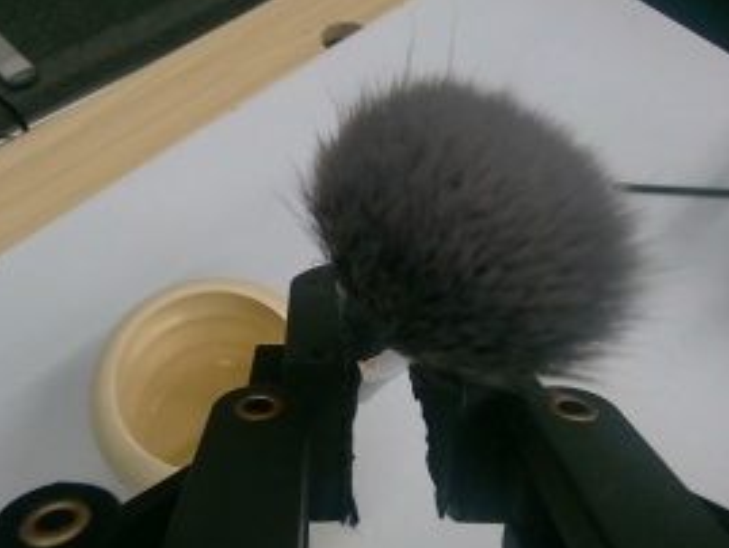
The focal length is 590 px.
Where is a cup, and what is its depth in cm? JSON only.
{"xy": [161, 370], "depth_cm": 27.4}
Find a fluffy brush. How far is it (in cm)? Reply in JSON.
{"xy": [472, 229], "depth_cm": 6.8}
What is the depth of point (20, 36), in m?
1.383
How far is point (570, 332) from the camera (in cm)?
6.8
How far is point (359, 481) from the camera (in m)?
0.326
